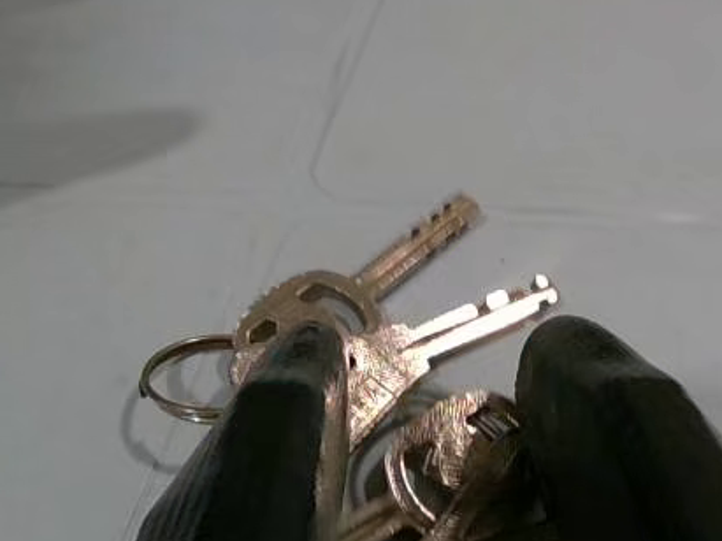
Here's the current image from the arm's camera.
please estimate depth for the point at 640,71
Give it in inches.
7.0 in or so.
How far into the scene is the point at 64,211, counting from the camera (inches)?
The depth is 5.4 in.
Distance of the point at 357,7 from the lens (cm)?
Approximately 19.5 cm.
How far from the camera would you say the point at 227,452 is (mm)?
Roughly 71 mm from the viewpoint.
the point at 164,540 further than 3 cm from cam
yes
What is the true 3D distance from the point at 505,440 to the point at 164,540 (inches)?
1.9 in
